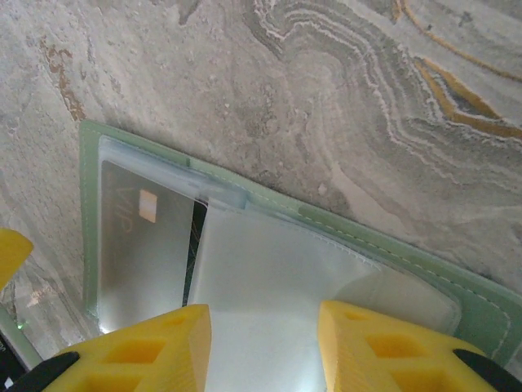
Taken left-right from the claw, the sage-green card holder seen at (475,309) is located 50 mm to the right.
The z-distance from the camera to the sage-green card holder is 76 mm.
